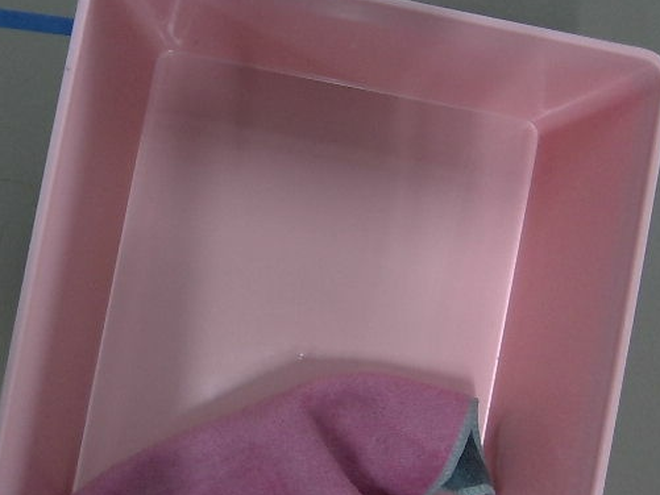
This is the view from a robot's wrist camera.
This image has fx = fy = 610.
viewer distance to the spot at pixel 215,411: 0.342 m.
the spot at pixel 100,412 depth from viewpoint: 0.335 m.
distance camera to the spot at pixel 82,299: 0.291 m.
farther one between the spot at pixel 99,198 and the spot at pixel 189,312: The spot at pixel 189,312.
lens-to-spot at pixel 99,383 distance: 0.334 m.
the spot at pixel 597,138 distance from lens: 0.299 m.
